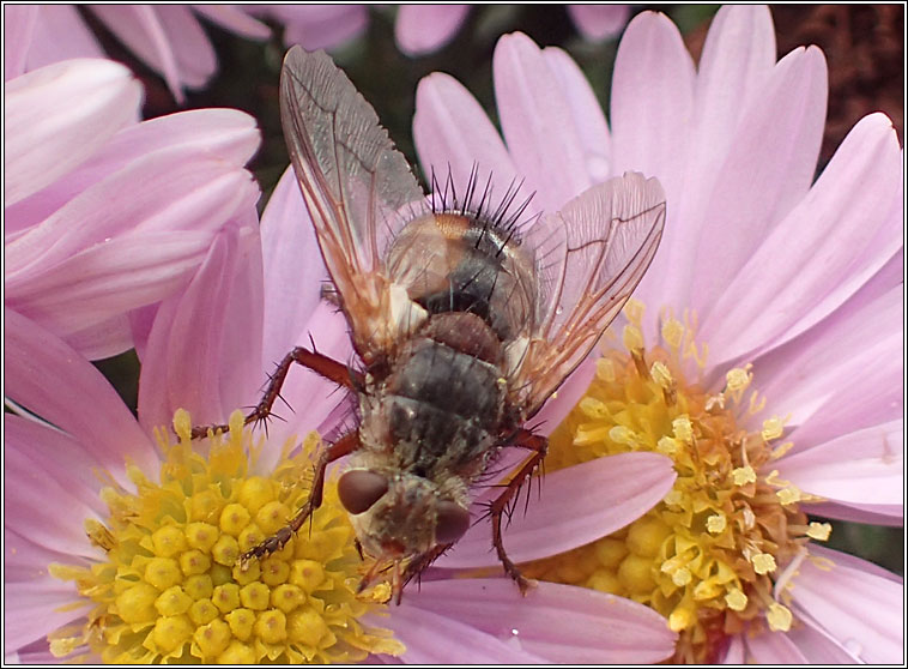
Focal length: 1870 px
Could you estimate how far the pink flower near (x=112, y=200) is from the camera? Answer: 2.1 inches
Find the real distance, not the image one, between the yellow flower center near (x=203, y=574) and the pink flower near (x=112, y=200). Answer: 0.5 inches
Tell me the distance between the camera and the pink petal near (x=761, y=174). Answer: 2.4 inches
